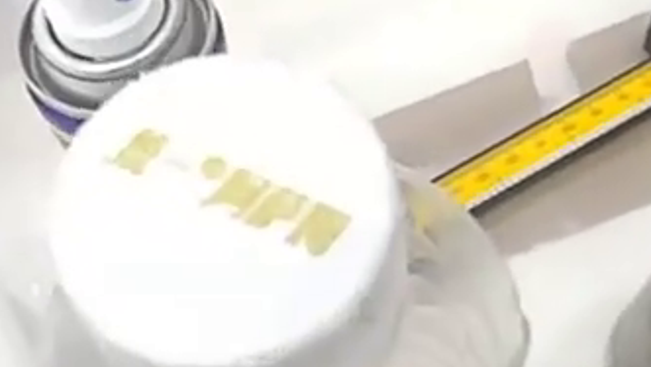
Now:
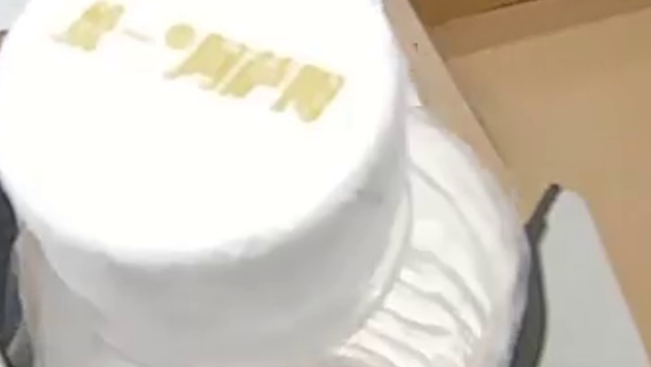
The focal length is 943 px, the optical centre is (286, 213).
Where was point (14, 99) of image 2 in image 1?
moved
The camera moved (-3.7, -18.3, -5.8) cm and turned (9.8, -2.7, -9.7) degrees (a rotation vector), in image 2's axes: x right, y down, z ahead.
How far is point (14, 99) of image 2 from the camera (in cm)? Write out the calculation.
In image 1: it moved, so can't triangulate
Depth by eye ≈ 8.5 cm
